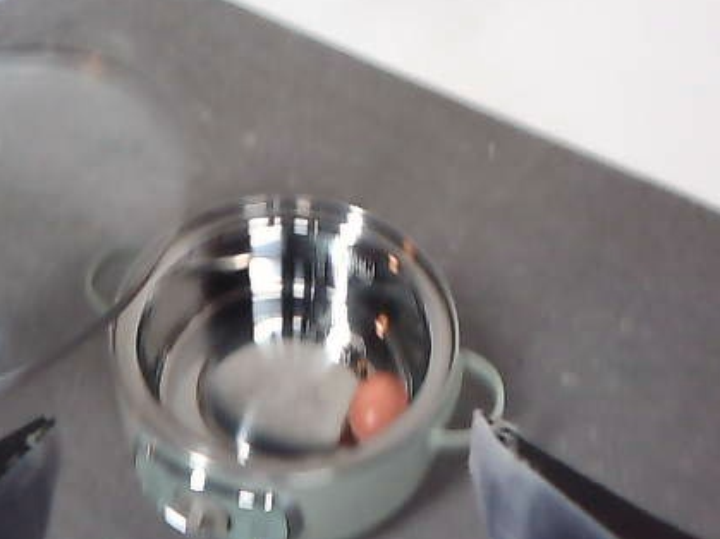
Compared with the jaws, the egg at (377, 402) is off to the right.
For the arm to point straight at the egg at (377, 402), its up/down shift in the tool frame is 201 mm down.
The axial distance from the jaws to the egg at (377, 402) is 364 mm.
